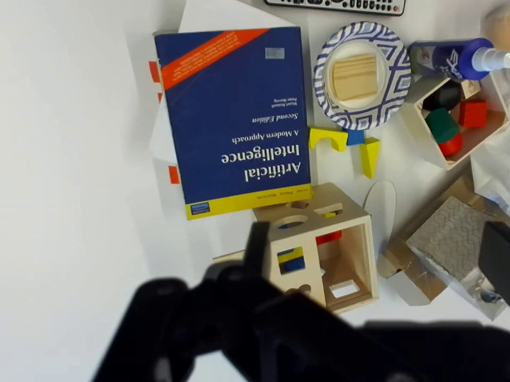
Query: Depth estimate for the smooth tabletop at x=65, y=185, please. (Unit: centimetres) Digits only.
Result: 53.6
Query: Depth estimate for the blue book, please. (Unit: centimetres) Digits only.
Result: 52.2
Query: Depth estimate for the glossy plastic spray bottle, please. (Unit: centimetres) Digits only.
Result: 51.8
Query: Find the true width of the blue book. (Unit: centimetres) Digits only.
Result: 18.1
